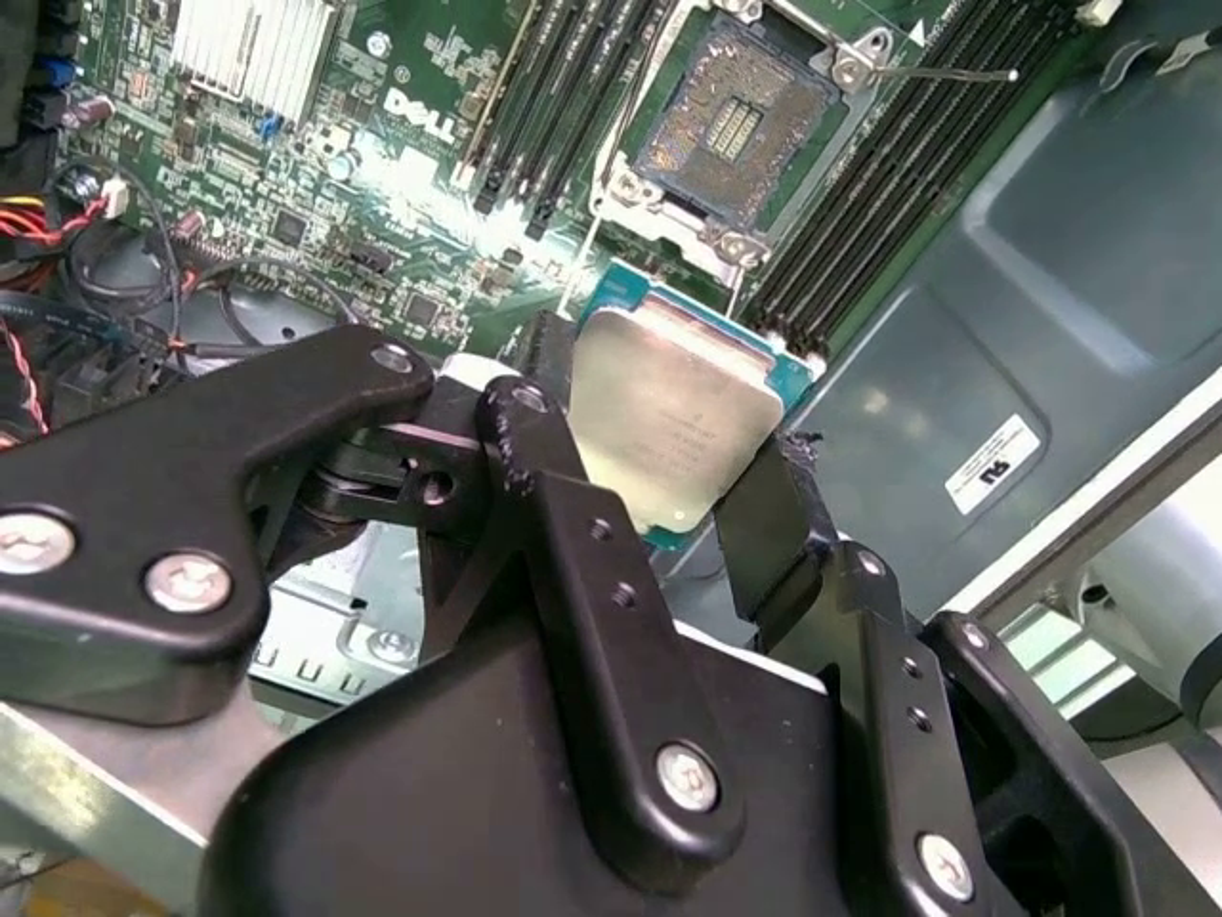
The breadth of the chip located at <749, 104> is about forty-seven millimetres.
From the motherboard located at <451, 157> to the chip located at <749, 104> it is one hundred nine millimetres.
